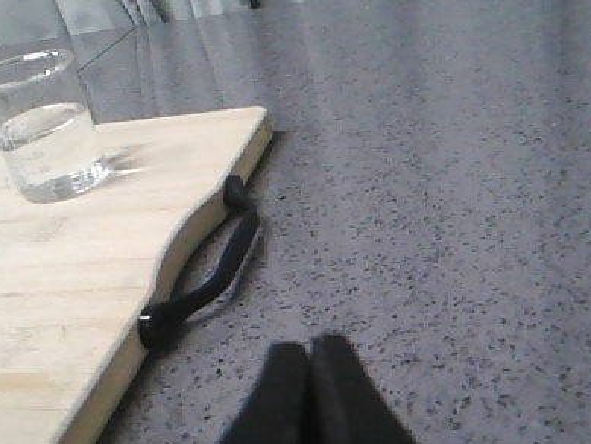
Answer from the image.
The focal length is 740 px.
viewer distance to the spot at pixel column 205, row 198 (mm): 328
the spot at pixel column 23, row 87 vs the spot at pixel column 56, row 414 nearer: spot at pixel column 56, row 414
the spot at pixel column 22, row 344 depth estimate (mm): 254
